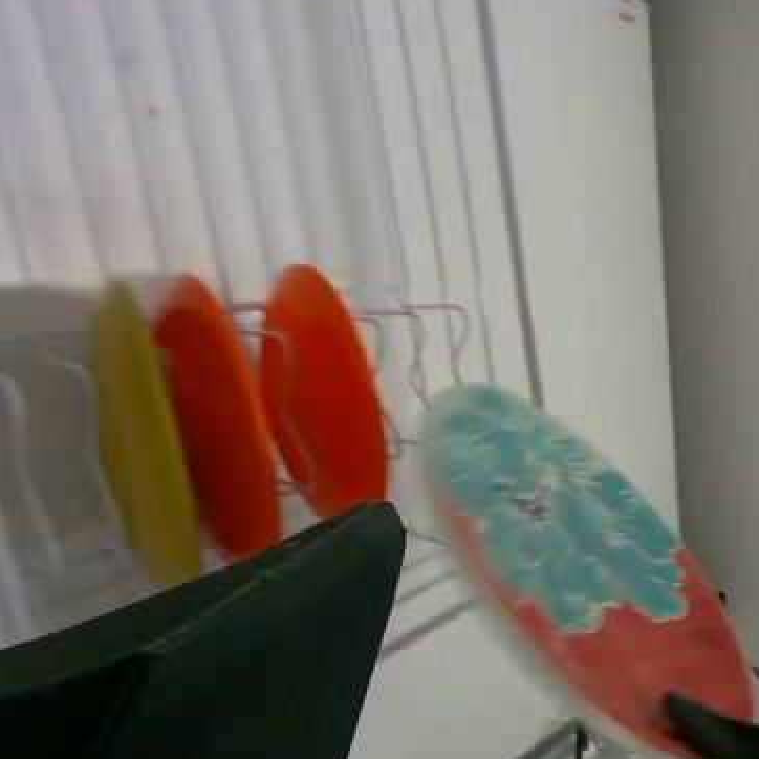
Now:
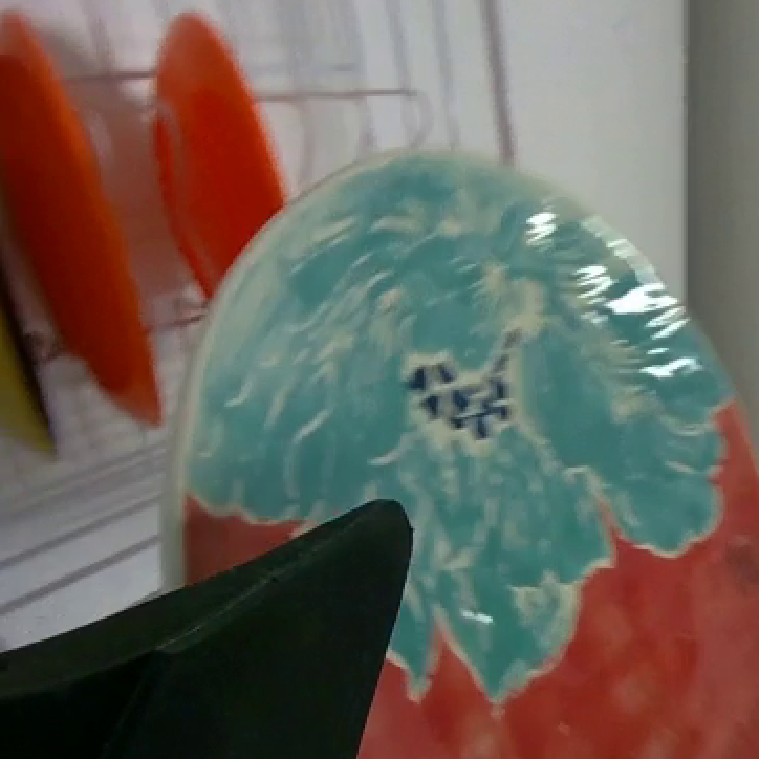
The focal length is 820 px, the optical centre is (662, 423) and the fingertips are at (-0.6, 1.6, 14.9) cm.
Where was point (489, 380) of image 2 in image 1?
[535, 501]
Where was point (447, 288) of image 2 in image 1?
[509, 453]
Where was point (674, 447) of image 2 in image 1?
[649, 568]
